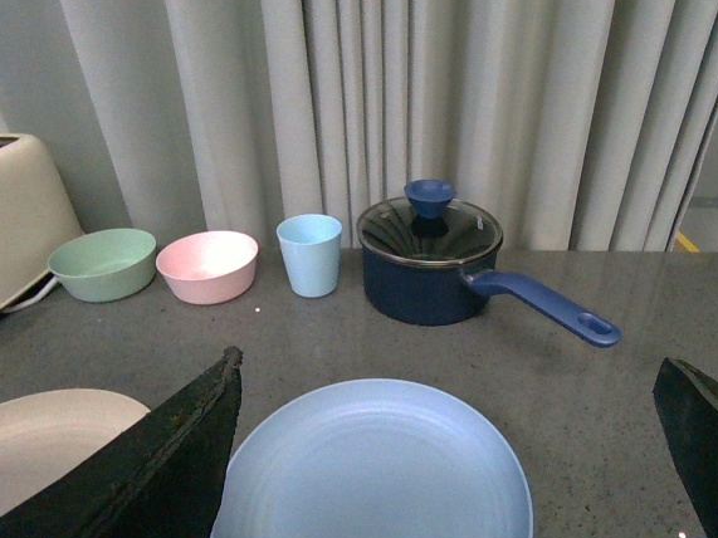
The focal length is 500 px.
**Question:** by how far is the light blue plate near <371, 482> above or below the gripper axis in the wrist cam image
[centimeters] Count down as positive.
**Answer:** 27.6

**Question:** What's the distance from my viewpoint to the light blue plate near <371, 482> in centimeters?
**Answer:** 39.0

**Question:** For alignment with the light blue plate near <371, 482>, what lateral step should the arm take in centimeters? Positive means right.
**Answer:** -3.3

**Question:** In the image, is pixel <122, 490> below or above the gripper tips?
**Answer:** below

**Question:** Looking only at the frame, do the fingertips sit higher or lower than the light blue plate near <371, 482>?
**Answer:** higher

